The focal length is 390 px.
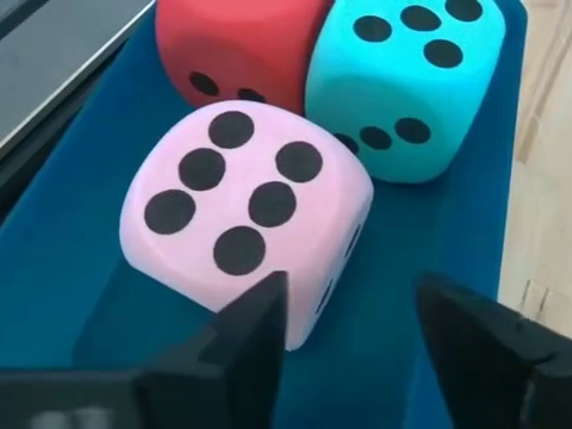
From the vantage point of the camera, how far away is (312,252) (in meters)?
0.127

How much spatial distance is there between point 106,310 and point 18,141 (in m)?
0.117

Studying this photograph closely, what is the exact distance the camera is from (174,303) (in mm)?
205

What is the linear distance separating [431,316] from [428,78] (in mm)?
106

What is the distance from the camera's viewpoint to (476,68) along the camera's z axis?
0.510 feet

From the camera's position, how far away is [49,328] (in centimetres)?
18.4

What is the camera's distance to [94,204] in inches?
7.55

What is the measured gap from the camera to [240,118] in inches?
5.92

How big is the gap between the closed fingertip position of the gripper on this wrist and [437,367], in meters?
0.030

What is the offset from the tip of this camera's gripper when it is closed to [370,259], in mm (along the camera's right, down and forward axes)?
(26, 4, 99)

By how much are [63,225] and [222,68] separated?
0.102 metres

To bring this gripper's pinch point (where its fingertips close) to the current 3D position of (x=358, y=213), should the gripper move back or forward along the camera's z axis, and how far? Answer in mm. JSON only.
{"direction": "forward", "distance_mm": 32}

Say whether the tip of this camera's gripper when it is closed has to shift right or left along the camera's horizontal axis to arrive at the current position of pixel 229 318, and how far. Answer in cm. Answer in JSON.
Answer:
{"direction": "left", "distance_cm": 3.1}

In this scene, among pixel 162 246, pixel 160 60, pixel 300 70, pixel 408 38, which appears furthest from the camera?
pixel 160 60

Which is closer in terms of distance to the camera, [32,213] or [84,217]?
[32,213]

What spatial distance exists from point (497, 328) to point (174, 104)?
0.214 meters

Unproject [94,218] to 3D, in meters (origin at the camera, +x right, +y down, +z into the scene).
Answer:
(-0.091, 0.002, 0.194)

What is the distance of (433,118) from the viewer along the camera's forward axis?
165 mm

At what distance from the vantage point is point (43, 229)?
0.555 feet

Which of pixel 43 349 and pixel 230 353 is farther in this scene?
pixel 43 349

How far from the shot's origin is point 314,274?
0.413 feet

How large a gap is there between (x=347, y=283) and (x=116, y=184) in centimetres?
12.8

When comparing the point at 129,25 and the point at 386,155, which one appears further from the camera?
the point at 129,25

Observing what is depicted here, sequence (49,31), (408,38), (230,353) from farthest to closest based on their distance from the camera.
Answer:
(49,31), (408,38), (230,353)

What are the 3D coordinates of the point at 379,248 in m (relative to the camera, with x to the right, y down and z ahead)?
(0.052, 0.019, 0.209)

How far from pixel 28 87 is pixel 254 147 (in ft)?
5.308

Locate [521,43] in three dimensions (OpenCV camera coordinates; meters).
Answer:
(0.115, -0.084, 0.178)
